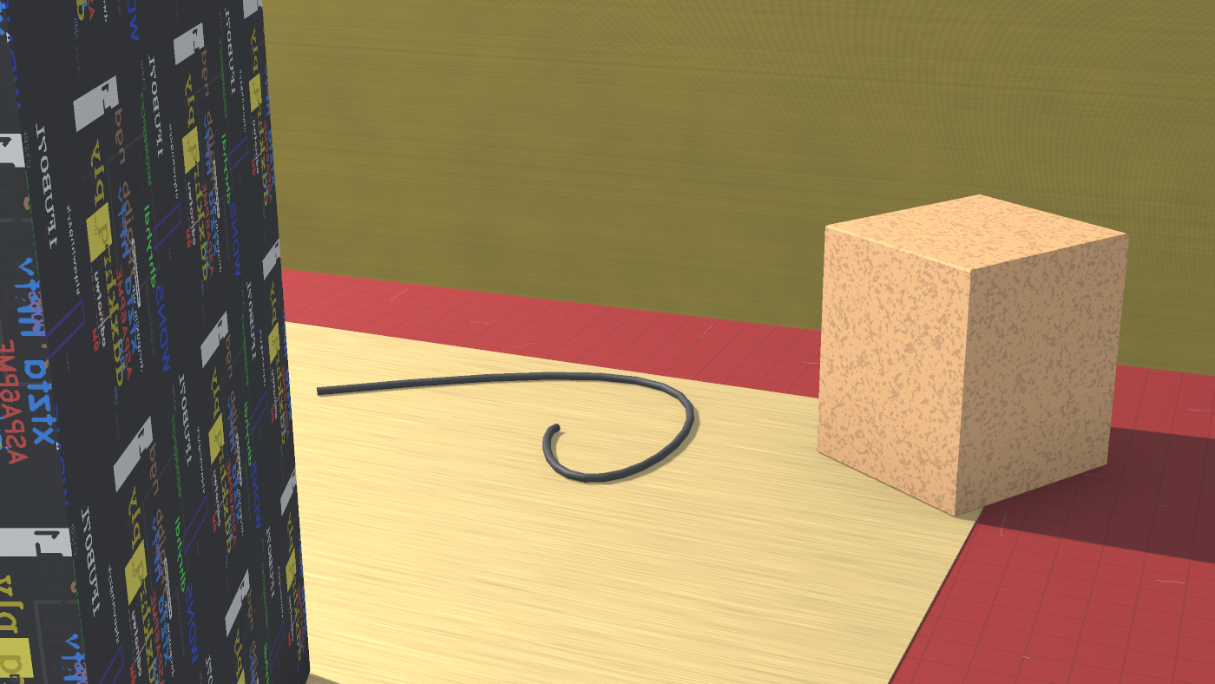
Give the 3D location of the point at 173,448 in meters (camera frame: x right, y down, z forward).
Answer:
(-0.098, 0.024, 0.377)

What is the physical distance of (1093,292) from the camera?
66.0cm

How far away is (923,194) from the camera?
1.050 metres

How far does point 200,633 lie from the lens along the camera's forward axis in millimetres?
401

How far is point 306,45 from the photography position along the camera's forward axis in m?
1.181

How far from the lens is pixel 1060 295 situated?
649 millimetres

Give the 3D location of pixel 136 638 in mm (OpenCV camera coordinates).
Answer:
(-98, 62, 348)

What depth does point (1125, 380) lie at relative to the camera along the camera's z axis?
2.602 feet

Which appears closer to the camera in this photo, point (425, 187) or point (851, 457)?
point (851, 457)

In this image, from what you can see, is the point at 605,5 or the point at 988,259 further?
the point at 605,5

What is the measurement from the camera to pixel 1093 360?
67.1 cm

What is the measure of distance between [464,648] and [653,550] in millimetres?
97

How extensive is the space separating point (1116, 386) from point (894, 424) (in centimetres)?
17.3

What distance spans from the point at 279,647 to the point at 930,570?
0.242 meters

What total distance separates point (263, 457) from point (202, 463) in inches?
2.67

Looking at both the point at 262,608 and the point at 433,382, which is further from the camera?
the point at 433,382

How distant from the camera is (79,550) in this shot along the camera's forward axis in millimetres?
312
